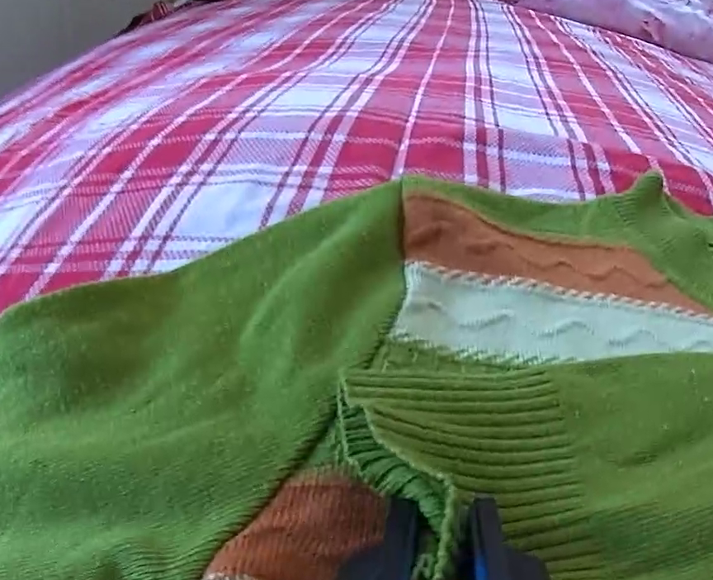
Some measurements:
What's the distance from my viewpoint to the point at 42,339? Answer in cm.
The point at 42,339 sits about 15.7 cm away.

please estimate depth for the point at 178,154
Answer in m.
0.293 m, roughly.

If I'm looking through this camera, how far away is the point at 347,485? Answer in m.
Its depth is about 0.120 m.

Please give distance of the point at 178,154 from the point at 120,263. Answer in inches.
I'd say 4.2 in.

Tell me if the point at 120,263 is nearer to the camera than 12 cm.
no

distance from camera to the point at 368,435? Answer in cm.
Its depth is about 12.7 cm.

